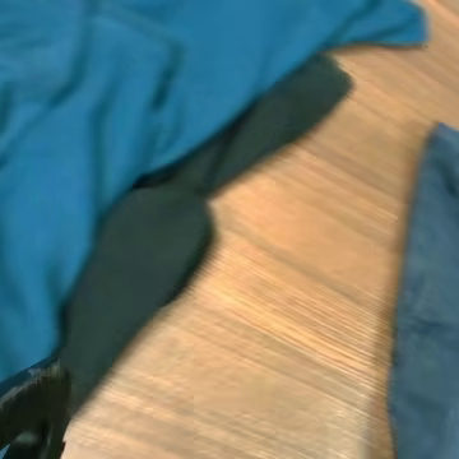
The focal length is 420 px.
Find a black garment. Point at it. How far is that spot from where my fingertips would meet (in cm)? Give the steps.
Where the fingertips would meet: at (272, 377), depth ~ 9.5 cm
Black garment: at (149, 253), depth ~ 23.2 cm
Forward = object depth - fingertip depth = 23.2 - 9.5 = 13.7 cm
Right of the fingertips ~ -7.0 cm
Down from the fingertips ~ -2.1 cm
Total distance = sqrt(forward**2 + right**2 + down**2) = sqrt(13.7**2 + (-7.0)**2 + (-2.1)**2) = 15.5 cm
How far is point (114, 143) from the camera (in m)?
0.240
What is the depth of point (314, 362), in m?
0.284
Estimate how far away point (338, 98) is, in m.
0.344
